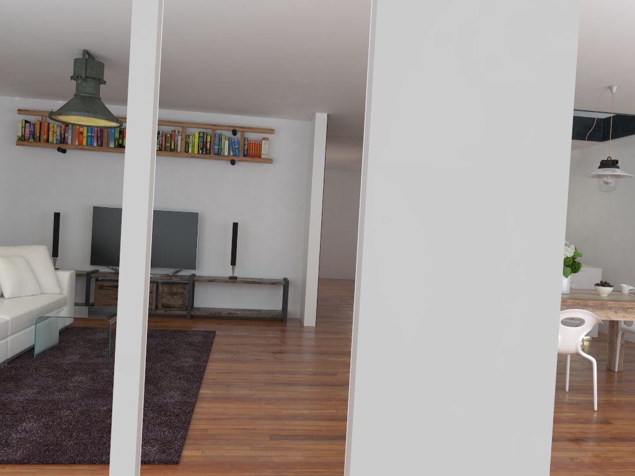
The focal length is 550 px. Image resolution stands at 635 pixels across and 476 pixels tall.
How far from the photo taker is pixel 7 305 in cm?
438

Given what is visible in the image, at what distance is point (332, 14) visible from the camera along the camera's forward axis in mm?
3437

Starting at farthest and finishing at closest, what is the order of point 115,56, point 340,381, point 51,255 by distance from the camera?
point 51,255, point 115,56, point 340,381

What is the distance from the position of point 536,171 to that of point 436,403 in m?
0.96

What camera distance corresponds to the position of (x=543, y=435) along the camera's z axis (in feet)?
7.00

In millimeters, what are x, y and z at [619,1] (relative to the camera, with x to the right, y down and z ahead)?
(1658, -1300, 3022)

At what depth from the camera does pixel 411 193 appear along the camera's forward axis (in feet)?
6.69

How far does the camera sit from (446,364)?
2.07 meters

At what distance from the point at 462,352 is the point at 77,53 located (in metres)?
4.09

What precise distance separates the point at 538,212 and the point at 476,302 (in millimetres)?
420

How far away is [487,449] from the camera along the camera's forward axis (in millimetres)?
2106

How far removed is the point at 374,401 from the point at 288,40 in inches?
111

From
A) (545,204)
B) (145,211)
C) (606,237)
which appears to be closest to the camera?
(145,211)

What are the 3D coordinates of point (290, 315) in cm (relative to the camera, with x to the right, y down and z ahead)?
(-34, 98, 701)

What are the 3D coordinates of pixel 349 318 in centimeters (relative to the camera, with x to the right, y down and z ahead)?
(42, 105, 722)

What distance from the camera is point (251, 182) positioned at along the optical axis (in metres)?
6.90

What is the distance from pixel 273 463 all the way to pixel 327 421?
0.69 m

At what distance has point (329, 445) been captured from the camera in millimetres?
2973

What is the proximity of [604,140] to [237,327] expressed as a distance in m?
5.26

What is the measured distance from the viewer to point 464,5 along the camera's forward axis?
205cm

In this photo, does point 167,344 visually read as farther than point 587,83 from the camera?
Yes

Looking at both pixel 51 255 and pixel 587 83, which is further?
pixel 51 255

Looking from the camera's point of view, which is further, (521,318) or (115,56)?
(115,56)
